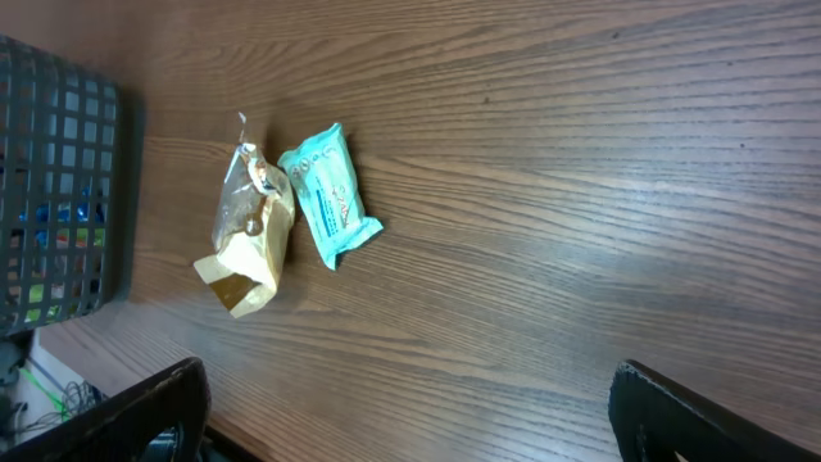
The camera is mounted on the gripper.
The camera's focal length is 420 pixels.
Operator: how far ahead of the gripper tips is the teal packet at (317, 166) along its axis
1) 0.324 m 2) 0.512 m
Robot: 1) 0.324 m
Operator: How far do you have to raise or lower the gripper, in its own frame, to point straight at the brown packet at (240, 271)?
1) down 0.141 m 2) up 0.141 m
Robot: 1) down 0.141 m
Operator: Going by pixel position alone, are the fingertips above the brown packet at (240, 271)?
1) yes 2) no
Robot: 2) no
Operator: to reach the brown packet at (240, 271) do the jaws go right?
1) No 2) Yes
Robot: 1) No
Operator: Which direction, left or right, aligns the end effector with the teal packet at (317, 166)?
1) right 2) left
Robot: 2) left
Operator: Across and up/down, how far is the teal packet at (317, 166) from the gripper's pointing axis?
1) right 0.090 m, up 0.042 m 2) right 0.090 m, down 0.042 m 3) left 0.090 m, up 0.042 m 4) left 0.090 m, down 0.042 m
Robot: 4) left 0.090 m, down 0.042 m
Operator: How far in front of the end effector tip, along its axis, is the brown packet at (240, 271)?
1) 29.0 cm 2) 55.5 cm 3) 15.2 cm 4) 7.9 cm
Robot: 1) 29.0 cm
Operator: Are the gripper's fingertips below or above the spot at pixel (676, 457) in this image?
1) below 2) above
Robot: 2) above
